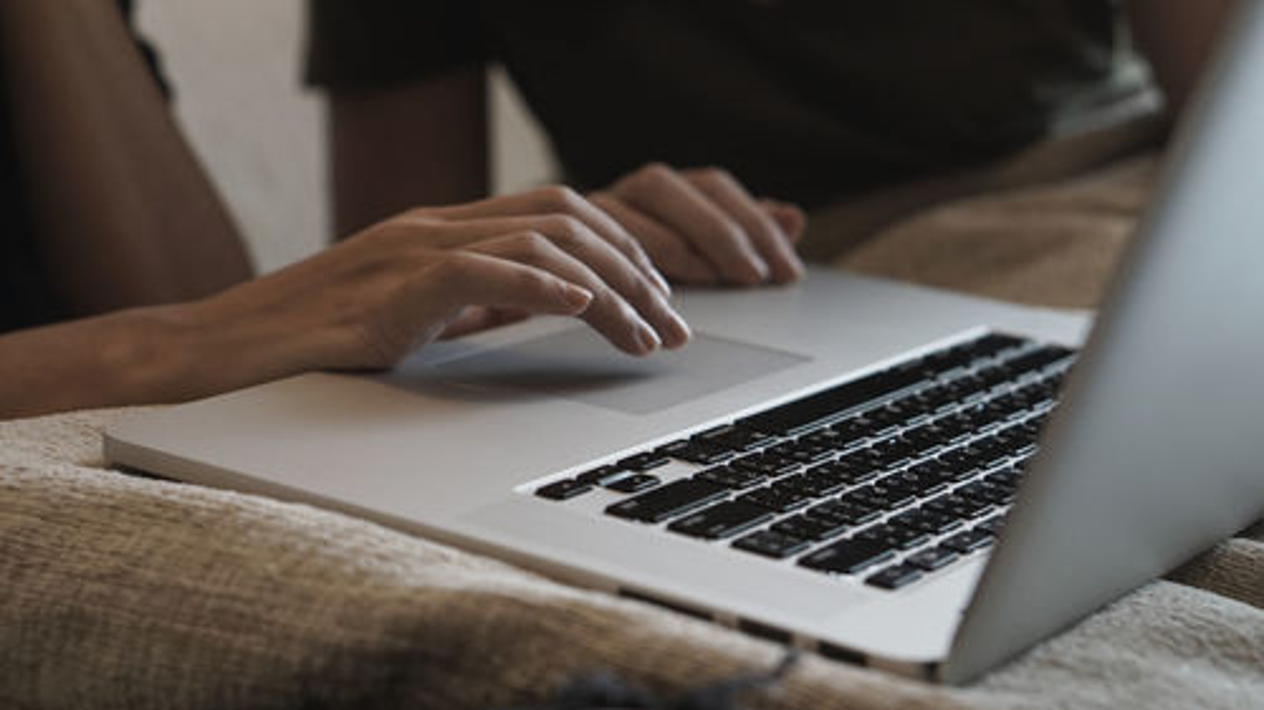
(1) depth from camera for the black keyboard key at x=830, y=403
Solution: 84.6cm.
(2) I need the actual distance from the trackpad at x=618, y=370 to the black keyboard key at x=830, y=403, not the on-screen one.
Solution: 7.4cm.
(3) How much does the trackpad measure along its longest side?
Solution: 11.5cm.
